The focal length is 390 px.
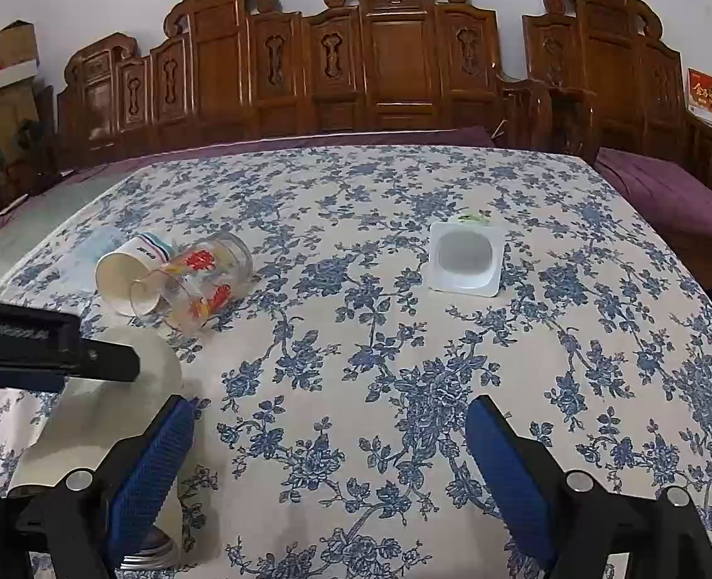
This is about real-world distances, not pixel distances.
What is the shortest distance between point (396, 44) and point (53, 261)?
1.234 metres

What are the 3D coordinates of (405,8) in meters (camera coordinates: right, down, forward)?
(0.193, -0.986, 1.093)

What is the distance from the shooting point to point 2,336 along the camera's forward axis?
90 millimetres

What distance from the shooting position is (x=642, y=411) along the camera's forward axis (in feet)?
0.678

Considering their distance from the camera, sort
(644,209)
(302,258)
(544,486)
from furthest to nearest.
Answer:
1. (644,209)
2. (302,258)
3. (544,486)

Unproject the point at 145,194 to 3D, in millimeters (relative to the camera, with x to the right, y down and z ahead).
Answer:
(-388, -180, 628)

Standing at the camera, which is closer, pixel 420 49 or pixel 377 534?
pixel 377 534

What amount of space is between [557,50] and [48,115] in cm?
245.6

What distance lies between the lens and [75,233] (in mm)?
530

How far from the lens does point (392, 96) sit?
1.232 meters

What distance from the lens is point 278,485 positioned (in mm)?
196

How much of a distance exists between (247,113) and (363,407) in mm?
1392

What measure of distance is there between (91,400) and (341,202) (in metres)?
0.403

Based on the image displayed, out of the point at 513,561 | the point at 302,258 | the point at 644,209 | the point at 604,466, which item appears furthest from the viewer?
the point at 644,209

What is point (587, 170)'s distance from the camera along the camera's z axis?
59.4cm

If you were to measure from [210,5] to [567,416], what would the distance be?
5.557ft

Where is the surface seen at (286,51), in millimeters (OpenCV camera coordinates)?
(-243, -885, 1228)

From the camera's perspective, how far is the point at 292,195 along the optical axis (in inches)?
21.17

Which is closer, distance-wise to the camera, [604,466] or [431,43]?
[604,466]

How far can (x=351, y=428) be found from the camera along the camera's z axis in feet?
0.745

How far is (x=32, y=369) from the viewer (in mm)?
101

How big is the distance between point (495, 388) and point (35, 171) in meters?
2.137

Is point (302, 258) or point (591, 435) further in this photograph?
point (302, 258)
